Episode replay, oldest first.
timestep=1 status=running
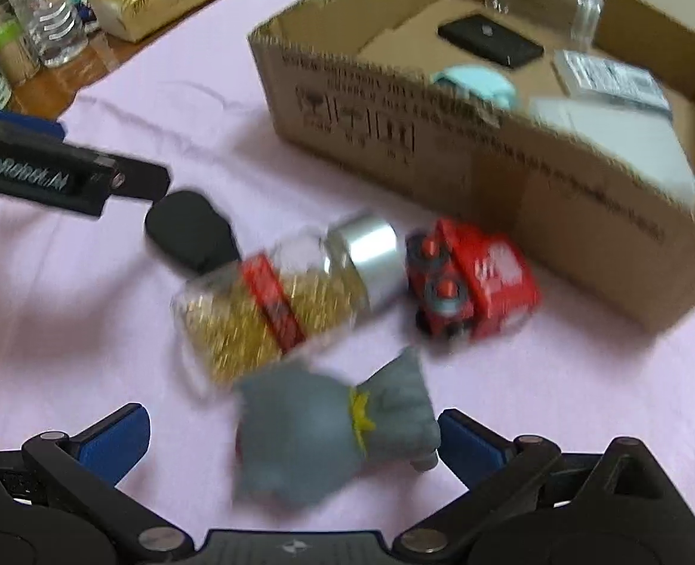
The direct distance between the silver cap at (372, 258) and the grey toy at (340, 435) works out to 7.1cm.
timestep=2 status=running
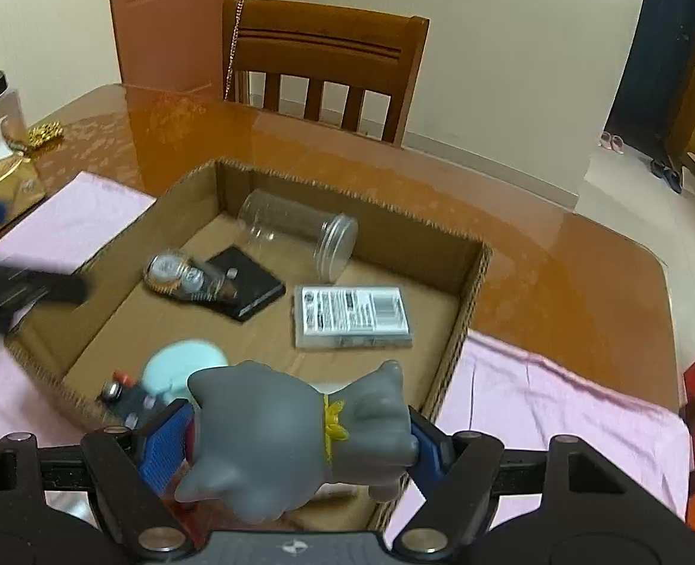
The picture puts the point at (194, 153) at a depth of 51.8cm.
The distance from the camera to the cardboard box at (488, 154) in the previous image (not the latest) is 17.5cm.
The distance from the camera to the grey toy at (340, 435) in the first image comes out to 13.2cm.
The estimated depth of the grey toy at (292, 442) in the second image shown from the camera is 11.0cm.
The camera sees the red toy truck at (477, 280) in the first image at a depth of 17.8cm.
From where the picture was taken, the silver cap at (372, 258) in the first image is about 17.4cm away.
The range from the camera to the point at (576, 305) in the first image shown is 19.8cm.
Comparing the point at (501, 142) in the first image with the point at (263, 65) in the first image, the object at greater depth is the point at (263, 65) in the first image.
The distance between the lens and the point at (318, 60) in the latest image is 75.2cm.
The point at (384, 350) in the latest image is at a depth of 32.6cm.
